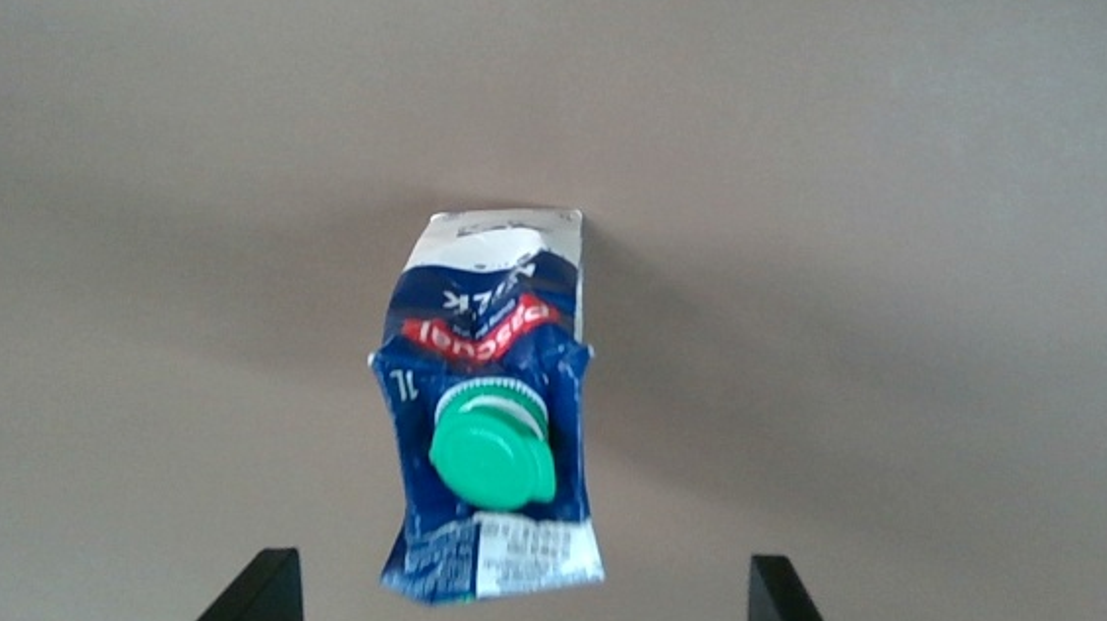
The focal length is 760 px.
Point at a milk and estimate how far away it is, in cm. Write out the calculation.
Position in the image: (490, 431)
Edges: (388, 410), (581, 400)
Apparent span = √((581 - 388)² + (410 - 400)²) = 193 px
Physical span ≈ 5.3 cm
Distance = focal length × physical span / apparent span = 760 × 5.3 / 193 = 20.9 cm
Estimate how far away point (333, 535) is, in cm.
42.5
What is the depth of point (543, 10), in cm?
34.5
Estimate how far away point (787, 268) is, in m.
0.38
